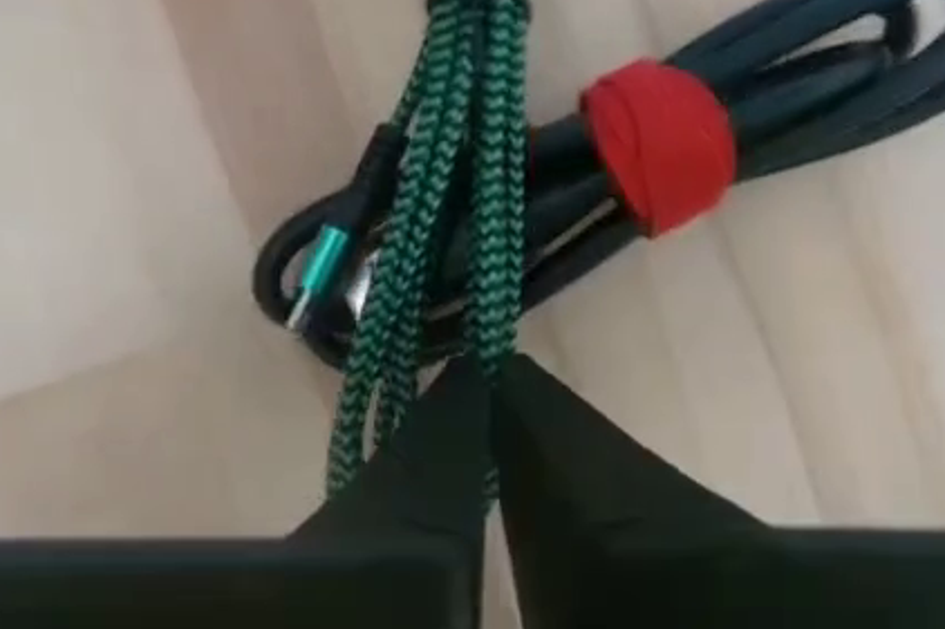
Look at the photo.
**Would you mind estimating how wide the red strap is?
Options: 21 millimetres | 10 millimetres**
21 millimetres

